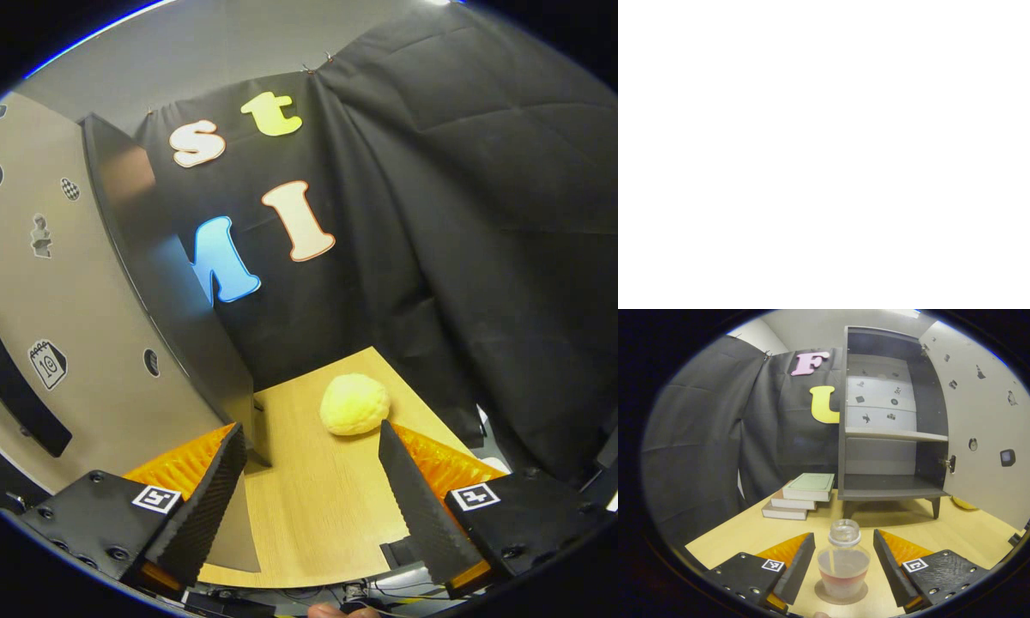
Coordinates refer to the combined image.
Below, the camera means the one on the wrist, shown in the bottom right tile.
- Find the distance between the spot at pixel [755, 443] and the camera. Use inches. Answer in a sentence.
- Measured from the camera, the spot at pixel [755, 443] is 39 inches away.
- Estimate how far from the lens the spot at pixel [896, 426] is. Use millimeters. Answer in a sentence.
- The z-distance from the camera to the spot at pixel [896, 426] is 641 millimeters.
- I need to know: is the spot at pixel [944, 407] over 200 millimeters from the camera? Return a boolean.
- True
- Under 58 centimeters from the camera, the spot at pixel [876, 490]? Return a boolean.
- True
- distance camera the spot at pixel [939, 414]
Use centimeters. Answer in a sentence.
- The spot at pixel [939, 414] appears at a camera distance of 38 centimeters.
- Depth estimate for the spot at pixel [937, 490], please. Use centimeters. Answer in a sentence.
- The spot at pixel [937, 490] sits 37 centimeters from the camera.
